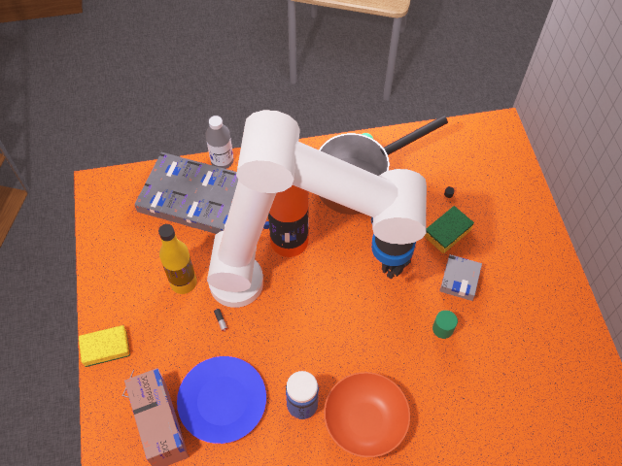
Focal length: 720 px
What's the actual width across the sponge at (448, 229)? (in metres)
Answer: roughly 0.07 m
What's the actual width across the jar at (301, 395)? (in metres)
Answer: roughly 0.06 m
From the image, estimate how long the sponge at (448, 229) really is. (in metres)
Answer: roughly 0.10 m
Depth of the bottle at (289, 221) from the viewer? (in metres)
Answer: roughly 1.52 m
